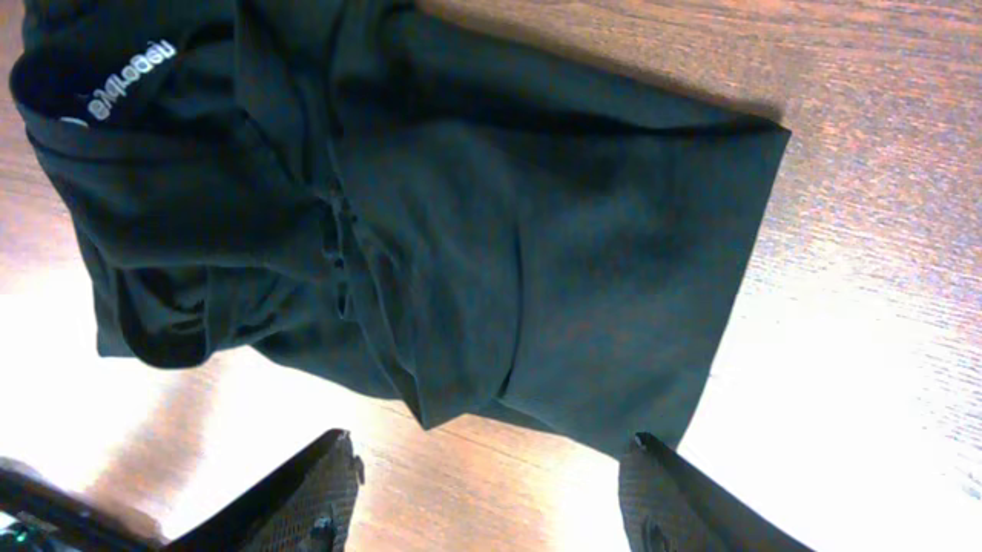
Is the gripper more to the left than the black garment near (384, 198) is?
no
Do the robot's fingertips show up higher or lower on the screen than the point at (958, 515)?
higher
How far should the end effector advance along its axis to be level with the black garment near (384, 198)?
5.5 in
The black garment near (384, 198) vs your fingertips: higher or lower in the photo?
higher
